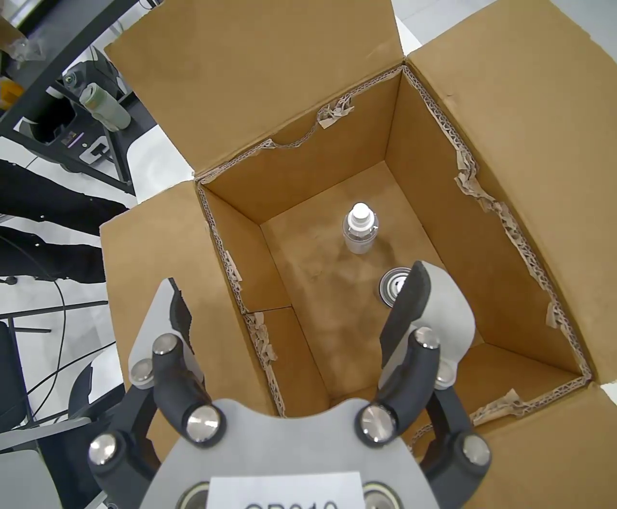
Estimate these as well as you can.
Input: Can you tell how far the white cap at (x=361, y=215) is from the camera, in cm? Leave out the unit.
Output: 24
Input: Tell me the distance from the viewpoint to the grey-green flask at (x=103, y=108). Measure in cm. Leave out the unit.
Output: 75
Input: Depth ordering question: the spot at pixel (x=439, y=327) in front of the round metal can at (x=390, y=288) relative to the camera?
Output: Yes.
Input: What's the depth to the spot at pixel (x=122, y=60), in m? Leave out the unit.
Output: 0.18
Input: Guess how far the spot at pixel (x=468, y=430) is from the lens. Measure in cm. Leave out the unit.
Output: 7
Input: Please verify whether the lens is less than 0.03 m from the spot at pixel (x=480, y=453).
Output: No.
